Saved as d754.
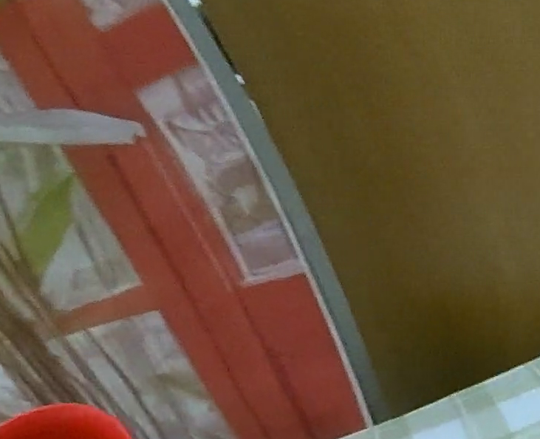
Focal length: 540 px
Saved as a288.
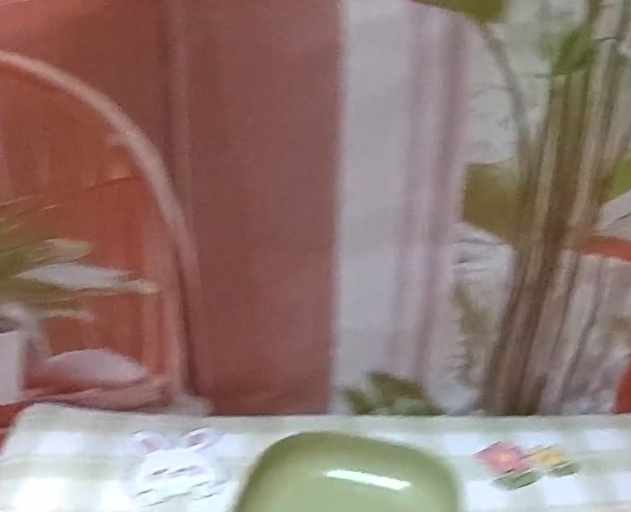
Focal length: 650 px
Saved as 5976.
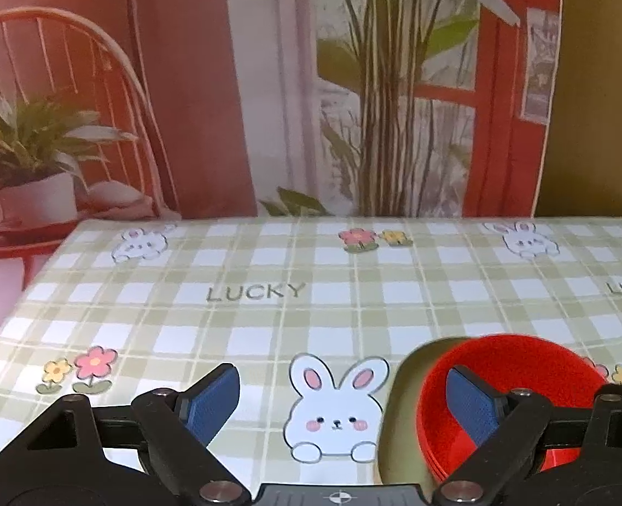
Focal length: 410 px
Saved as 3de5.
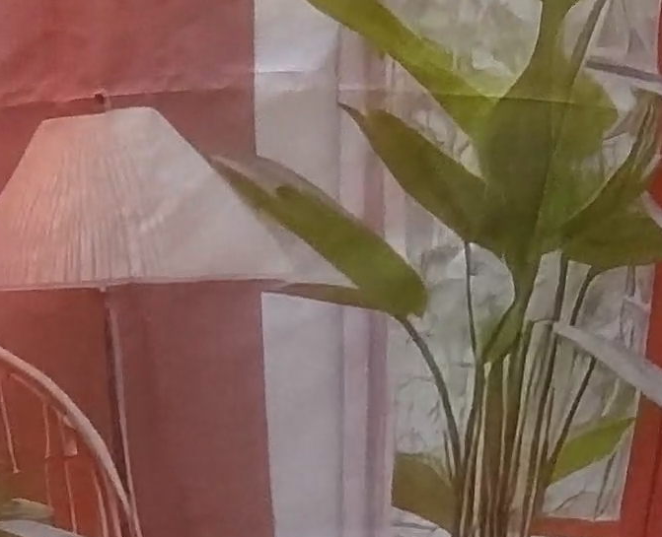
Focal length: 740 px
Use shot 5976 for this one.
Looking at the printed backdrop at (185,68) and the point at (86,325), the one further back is the printed backdrop at (185,68).
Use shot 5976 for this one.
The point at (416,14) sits 364 mm from the camera.
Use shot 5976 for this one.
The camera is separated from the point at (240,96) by 431 mm.
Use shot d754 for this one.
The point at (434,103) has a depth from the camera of 401 mm.
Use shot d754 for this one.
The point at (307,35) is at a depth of 396 mm.
